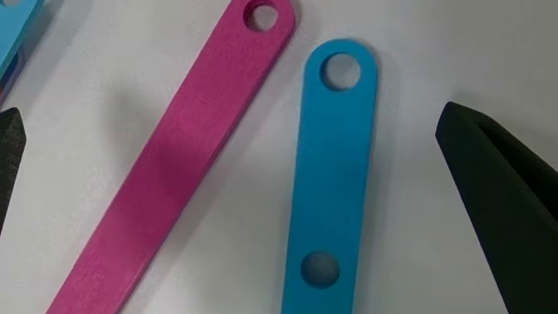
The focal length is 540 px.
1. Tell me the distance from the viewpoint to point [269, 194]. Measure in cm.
around 14.9 cm
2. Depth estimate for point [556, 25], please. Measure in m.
around 0.142 m
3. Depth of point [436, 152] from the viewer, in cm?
around 14.5 cm
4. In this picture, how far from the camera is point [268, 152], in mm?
around 149 mm
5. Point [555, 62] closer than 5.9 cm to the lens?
no
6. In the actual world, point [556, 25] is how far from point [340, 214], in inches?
around 2.7 in
